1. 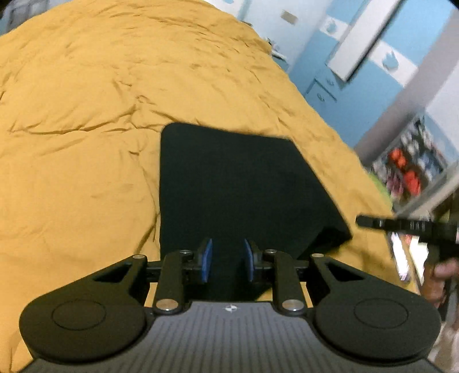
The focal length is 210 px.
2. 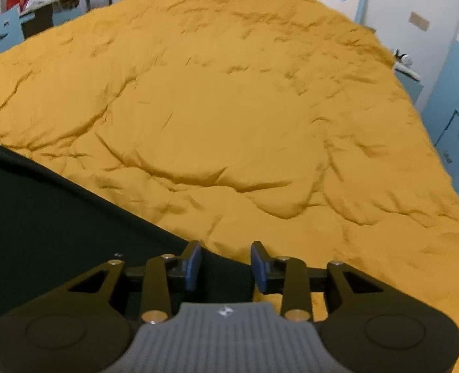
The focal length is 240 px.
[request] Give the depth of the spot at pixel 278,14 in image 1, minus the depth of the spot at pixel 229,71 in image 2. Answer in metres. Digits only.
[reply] 1.02
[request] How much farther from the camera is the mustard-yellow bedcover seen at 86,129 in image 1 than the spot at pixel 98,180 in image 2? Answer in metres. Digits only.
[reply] 0.04
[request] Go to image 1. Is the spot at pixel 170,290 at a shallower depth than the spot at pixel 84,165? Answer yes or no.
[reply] yes
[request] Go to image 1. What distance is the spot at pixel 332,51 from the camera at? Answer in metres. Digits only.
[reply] 1.48
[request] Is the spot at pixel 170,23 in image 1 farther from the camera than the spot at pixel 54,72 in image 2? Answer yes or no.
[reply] yes
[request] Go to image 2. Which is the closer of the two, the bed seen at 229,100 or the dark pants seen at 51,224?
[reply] dark pants
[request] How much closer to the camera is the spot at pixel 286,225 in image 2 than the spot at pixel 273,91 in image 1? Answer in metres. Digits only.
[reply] 0.44
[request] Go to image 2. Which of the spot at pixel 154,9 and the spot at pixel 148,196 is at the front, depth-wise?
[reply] spot at pixel 148,196
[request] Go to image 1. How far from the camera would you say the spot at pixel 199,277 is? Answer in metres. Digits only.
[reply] 0.09
